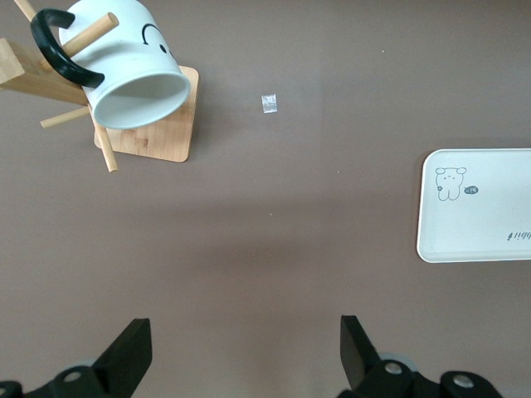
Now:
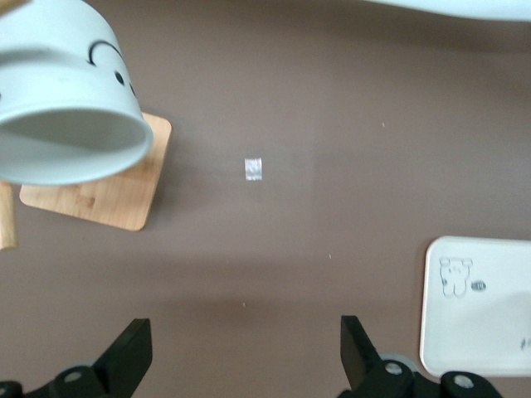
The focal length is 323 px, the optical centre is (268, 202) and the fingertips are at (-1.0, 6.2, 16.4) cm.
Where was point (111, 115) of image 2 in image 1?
[160, 74]
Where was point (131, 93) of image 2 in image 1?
[171, 57]
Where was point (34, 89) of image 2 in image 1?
[120, 69]
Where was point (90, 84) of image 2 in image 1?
[148, 58]
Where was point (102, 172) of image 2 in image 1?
[154, 117]
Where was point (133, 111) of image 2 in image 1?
[175, 70]
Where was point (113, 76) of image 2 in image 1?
[159, 48]
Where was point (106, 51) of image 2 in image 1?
[151, 31]
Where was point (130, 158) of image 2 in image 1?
[175, 104]
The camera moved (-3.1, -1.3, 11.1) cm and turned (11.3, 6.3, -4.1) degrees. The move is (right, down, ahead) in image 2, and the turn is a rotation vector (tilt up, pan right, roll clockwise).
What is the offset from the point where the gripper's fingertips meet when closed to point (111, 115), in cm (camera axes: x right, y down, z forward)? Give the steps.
Match in image 1: (160, 74)
Lens distortion: small
Without the rotation = (160, 74) rotated by (-11.3, -6.3, 4.1) degrees = (134, 131)
Disparity in x = 134 - 111 = 23 px
Pixels from centre = 134 - 268 = -134 px
Depth = (focal length · move right - pixels from centre · move ahead) / disparity = (323 · (-3.1) - (-134) · 11.1) / 23 = (-1001.3 - (-1487.4)) / 23 = 486.1 / 23 = 21.1 cm
Right of the camera = (x - centre x) · depth / focal length = (111 - 268) · 21.1 / 323 = -10.3 cm
Down from the camera = (y - centre y) · depth / focal length = (115 - 202) · 21.1 / 323 = -5.7 cm
Offset = (right, down, depth) - fingertips = (-10.3, -5.7, 21.1) - (-1.0, 6.2, 16.4) = (-9.3, -11.9, 4.7) cm
Between the fingers? no
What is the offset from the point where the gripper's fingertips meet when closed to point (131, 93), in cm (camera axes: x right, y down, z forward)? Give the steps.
Match in image 1: (171, 57)
Lens distortion: small, but the shift is too small to rely on once the turn is undone
Depth by eye ≈ 20.1 cm
Right of the camera = (x - centre x) · depth / focal length = (131 - 268) · 20.1 / 323 = -8.5 cm
Down from the camera = (y - centre y) · depth / focal length = (93 - 202) · 20.1 / 323 = -6.8 cm
Offset = (right, down, depth) - fingertips = (-8.5, -6.8, 20.1) - (-1.0, 6.2, 16.4) = (-7.5, -13.0, 3.7) cm
Between the fingers? no
